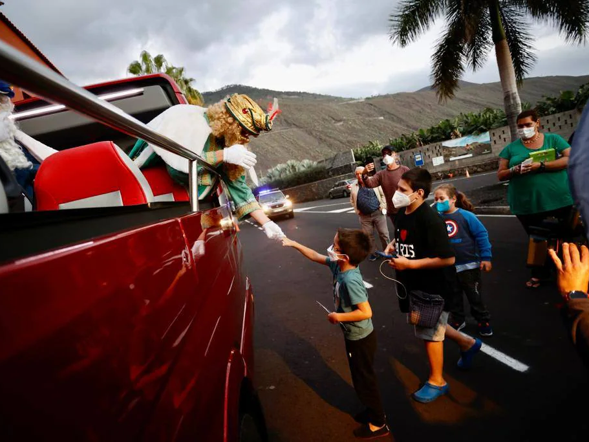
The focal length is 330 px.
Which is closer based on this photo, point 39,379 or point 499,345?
point 39,379

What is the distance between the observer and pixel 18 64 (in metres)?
0.50

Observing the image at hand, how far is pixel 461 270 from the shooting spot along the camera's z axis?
307cm

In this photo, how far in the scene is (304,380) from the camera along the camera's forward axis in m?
2.99

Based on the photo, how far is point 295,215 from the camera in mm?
16028

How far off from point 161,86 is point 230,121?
1992 millimetres

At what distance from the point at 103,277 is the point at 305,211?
54.8 feet

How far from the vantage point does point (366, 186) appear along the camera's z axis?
566 cm

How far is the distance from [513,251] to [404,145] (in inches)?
784

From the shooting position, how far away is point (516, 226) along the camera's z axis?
20.3 feet

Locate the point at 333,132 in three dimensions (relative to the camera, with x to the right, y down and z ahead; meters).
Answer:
(8.79, -20.04, 75.33)

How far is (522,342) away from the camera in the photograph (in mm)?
2901

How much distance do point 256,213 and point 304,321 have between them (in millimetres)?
2076

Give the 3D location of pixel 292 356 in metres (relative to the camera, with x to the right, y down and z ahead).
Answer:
(-0.02, 1.39, 3.42)

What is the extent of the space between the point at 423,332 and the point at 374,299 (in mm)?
1862

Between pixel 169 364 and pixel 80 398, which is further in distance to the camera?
pixel 169 364

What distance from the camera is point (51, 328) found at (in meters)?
0.48

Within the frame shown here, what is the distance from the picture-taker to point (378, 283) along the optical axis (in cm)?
490

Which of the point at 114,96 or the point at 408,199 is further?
the point at 114,96

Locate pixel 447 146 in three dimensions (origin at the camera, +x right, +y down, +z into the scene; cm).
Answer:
(921, -450, 2041)

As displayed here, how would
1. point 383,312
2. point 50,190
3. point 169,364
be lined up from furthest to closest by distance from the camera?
1. point 383,312
2. point 50,190
3. point 169,364

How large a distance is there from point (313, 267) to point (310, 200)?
72.5ft

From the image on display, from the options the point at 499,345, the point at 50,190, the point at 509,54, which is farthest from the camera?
the point at 509,54
